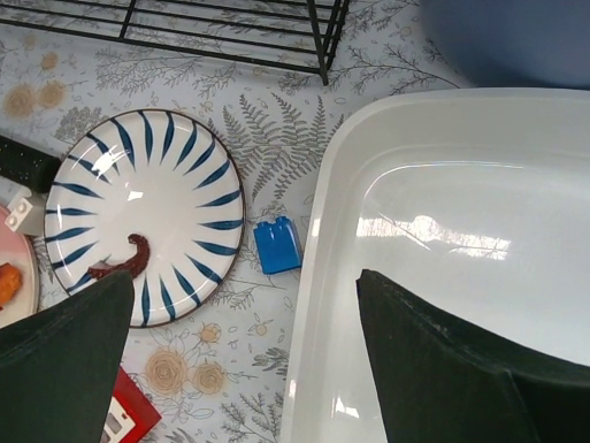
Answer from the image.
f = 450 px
**In this photo, with respect to the plate seen at (150,174), does the blue block seen at (277,243) appear left or right?**
Right.

**Based on the photo, is the blue block seen at (277,243) narrow enough to grip with fingers that open to 2 centimetres? Answer yes or no.**
No.

**In the frame, which way do you look from the blue block seen at (277,243) to find the plate seen at (150,174): down or up?**
Up.

